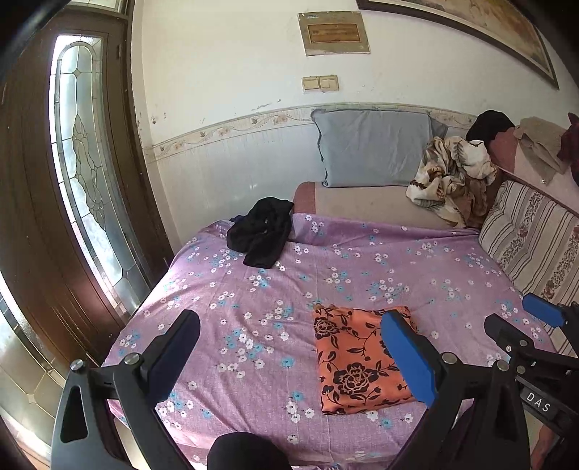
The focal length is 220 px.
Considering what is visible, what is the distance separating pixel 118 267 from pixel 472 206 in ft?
5.476

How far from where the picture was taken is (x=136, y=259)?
1.011 m

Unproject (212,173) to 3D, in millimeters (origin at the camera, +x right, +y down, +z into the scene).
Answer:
(-418, -414, 1128)

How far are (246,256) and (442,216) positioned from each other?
0.828m

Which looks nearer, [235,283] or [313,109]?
[235,283]

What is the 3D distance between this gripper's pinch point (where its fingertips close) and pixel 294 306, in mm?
504

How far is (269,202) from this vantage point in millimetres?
980

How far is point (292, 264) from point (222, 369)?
0.458 meters

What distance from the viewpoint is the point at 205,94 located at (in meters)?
0.914

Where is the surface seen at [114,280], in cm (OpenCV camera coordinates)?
(-86.2, 15.7, 84.0)

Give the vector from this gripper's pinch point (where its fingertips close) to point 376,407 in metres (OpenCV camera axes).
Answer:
(0.161, 0.256, 0.176)

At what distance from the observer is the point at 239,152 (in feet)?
3.465

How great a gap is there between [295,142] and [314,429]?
1.101m

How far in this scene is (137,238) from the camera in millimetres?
1021

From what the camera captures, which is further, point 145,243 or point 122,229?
point 145,243

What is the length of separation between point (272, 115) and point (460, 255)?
1052 millimetres

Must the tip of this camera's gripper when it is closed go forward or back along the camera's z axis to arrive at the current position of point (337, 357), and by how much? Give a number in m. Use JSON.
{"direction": "forward", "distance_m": 0.260}

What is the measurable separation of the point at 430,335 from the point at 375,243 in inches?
17.84

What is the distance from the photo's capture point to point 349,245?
0.848 m

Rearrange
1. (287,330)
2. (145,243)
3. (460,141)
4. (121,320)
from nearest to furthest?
(287,330), (460,141), (121,320), (145,243)

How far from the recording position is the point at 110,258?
32.57 inches

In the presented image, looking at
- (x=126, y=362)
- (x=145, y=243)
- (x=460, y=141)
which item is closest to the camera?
(x=126, y=362)

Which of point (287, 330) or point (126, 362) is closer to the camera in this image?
point (126, 362)

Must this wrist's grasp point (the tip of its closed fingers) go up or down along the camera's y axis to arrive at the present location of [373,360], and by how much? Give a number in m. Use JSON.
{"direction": "down", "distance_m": 0.186}

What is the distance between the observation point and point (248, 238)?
85.1 centimetres

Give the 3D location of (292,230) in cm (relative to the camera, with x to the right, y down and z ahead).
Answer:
(1.8, -7.4, 92.3)

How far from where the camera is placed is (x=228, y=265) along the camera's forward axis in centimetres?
83.7
